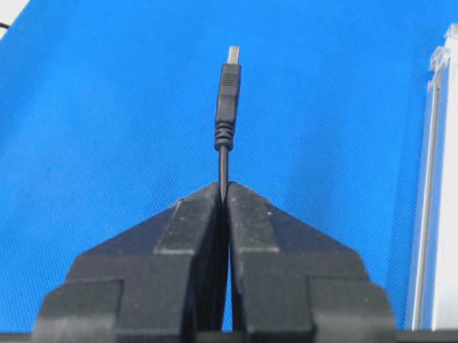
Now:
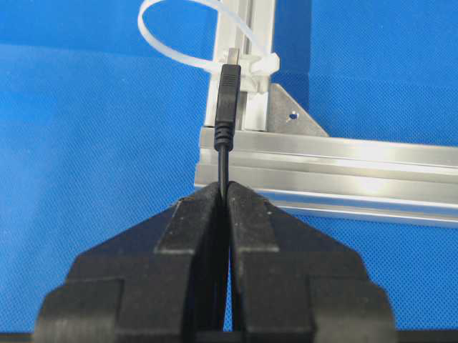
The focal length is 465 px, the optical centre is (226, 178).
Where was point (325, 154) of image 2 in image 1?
out of view
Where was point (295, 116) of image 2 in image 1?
out of view
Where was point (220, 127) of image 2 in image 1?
moved
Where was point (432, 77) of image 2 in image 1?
out of view
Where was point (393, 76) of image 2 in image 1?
out of view
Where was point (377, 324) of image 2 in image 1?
on the gripper
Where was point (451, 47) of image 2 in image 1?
out of view
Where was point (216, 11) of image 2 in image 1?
out of view
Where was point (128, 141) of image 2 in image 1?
out of view
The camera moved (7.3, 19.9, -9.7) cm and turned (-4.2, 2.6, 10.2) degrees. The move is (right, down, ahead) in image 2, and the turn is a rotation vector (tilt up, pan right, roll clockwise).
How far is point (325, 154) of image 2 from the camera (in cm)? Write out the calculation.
Match in image 1: out of view, so can't triangulate
Estimated depth ~ 21.2 cm
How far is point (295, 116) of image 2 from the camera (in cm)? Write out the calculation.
Match in image 1: out of view, so can't triangulate
Estimated depth ~ 22.6 cm
